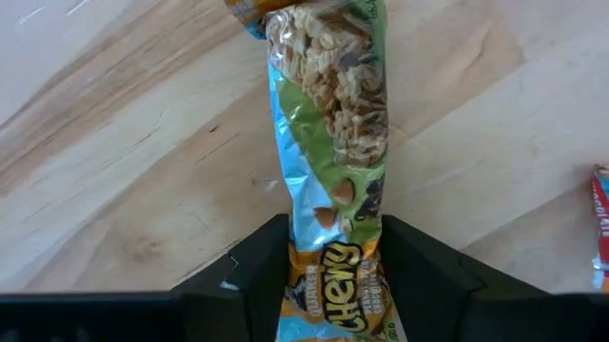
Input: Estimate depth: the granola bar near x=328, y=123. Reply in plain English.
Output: That's 0.081 meters.
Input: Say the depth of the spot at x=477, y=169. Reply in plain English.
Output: Roughly 0.094 meters from the viewpoint.
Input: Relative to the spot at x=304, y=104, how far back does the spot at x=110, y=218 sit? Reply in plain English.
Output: Estimated 0.029 meters.
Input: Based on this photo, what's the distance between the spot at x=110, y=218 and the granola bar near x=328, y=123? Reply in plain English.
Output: I'd say 0.087 meters.
